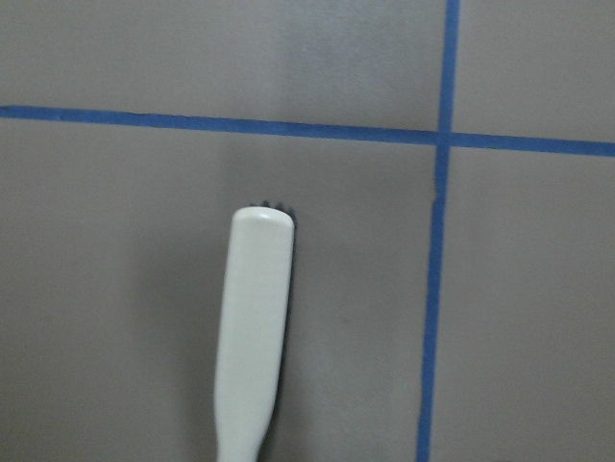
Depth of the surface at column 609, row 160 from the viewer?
334 mm.
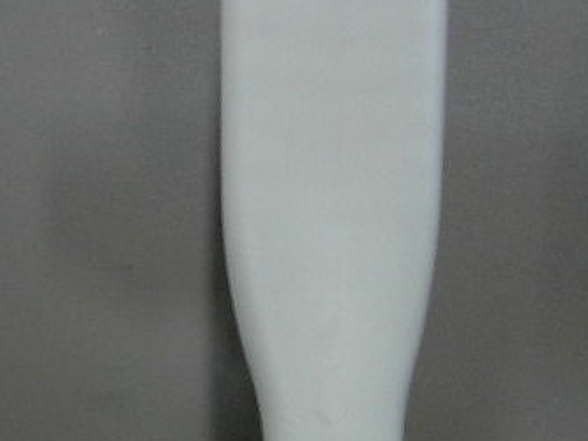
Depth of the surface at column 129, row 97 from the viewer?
262 mm.
